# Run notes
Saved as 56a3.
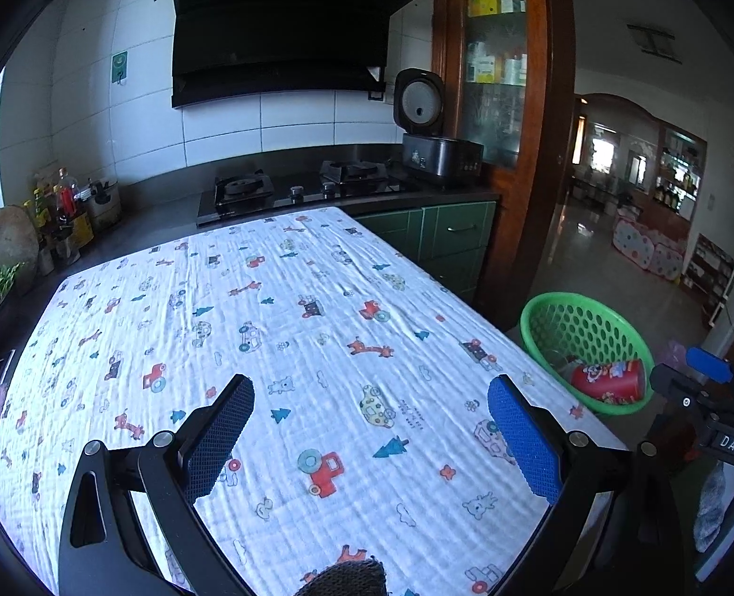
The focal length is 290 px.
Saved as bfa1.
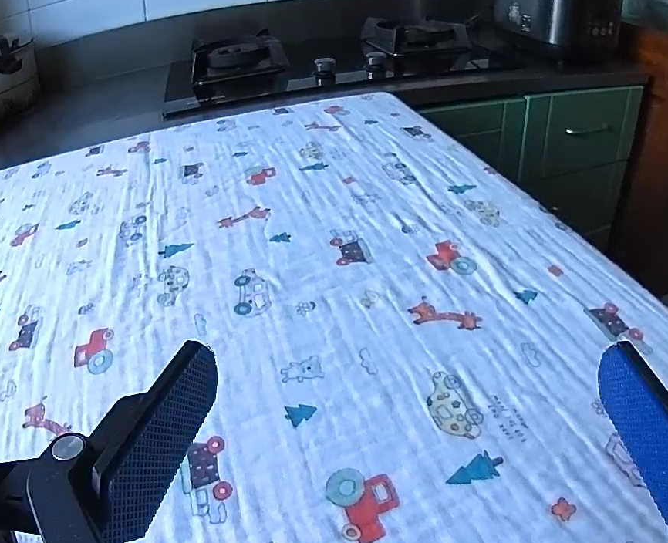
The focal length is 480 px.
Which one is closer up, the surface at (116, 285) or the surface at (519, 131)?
surface at (116, 285)
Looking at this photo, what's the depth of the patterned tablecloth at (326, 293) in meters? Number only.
0.353
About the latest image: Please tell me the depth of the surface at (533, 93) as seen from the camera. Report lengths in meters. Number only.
0.861
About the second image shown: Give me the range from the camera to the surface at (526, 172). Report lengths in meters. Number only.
0.975
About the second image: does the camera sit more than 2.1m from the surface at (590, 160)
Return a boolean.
false
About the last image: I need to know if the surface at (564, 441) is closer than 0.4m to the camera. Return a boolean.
true
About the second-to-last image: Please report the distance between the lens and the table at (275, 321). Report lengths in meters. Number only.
0.350
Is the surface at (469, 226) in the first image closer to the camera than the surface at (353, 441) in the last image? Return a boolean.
false
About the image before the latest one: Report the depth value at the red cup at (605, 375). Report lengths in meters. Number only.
0.273
